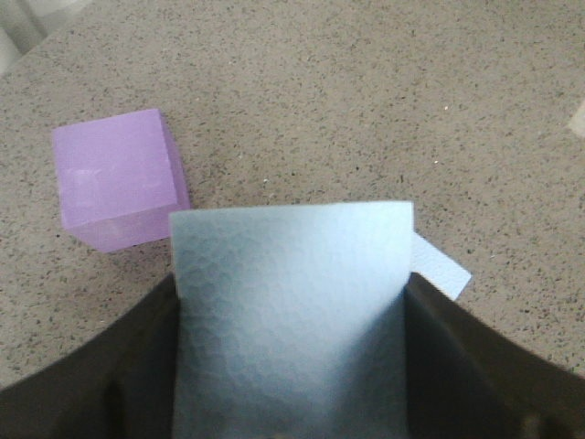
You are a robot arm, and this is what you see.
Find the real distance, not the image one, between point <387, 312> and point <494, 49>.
32.3 cm
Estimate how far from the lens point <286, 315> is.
10.0 cm
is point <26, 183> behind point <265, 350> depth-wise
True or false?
true
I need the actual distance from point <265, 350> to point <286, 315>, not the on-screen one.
0.9 cm
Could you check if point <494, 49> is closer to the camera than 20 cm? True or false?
false
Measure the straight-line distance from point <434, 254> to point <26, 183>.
26.3 cm
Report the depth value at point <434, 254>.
23.7 cm
